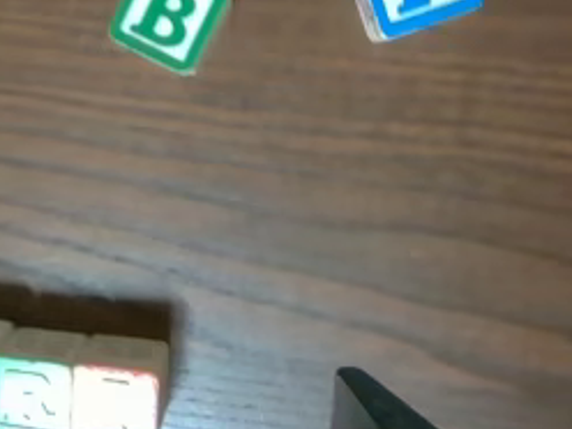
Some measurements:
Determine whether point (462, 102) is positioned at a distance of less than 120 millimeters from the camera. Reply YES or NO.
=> NO
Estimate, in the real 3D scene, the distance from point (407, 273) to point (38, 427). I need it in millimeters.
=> 140 millimeters
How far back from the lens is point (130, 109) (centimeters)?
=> 26.6 centimeters
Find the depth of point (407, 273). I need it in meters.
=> 0.280 meters
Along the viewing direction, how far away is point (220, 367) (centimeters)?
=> 28.5 centimeters
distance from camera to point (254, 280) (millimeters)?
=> 279 millimeters
